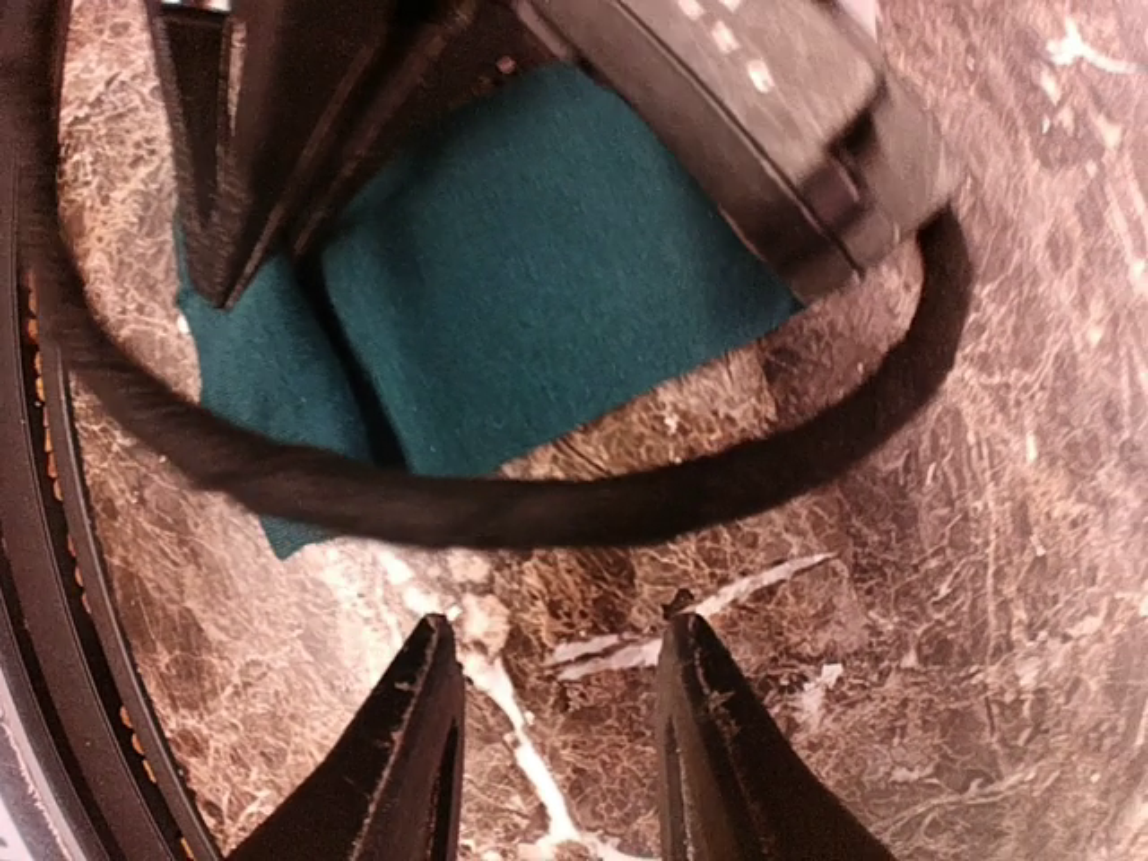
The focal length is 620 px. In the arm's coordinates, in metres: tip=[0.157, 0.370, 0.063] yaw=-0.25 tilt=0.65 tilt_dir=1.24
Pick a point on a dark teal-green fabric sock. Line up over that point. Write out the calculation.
Dark teal-green fabric sock: pixel (531, 268)
Going straight down, the gripper lands at: (549, 576)
Offset right in the picture ≈ -0.004 m
Offset up in the picture ≈ 0.068 m
Picture right, in the arm's axes = (cos(yaw), sin(yaw)) = (cos(-0.25), sin(-0.25)) = (0.969, -0.247)
Picture up, in the arm's axes = (-sin(yaw), cos(yaw)) = (0.247, 0.969)
Move = offset right · picture right + offset up · picture up = -0.004 · (0.969, -0.247) + 0.068 · (0.247, 0.969) = (0.013, 0.067) m
Goal = tip + move = (0.157, 0.370) + (0.013, 0.067) = (0.170, 0.437) m
Length of the move = √(0.013² + 0.067²) = 0.068 m
Already lined up (within 0.02 m)? 0.068 ≥ 0.02, so no
